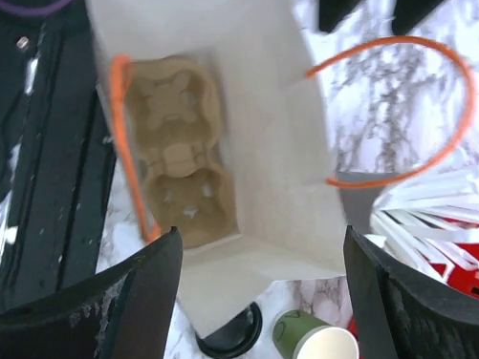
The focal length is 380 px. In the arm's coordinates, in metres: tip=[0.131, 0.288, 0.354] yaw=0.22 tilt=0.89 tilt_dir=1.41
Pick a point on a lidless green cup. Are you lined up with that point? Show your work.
Lidless green cup: pixel (320, 352)
Going straight down, the gripper lands at: (160, 192)
Error right in the picture ≈ 0.172 m
Error up in the picture ≈ -0.199 m
Picture right, in the arm's axes = (cos(yaw), sin(yaw)) = (cos(0.22), sin(0.22)) = (0.976, 0.218)
Picture up, in the arm's axes = (-sin(yaw), cos(yaw)) = (-0.218, 0.976)
Move = error right × picture right + error up × picture up = 0.172 × (0.976, 0.218) + (-0.199) × (-0.218, 0.976) = (0.211, -0.157) m
New position = tip + move = (0.131, 0.288) + (0.211, -0.157) = (0.342, 0.131) m
Length of the move = √(0.211² + (-0.157)²) = 0.263 m
Lined up (within 0.02 m)? 0.263 ≥ 0.02, so no
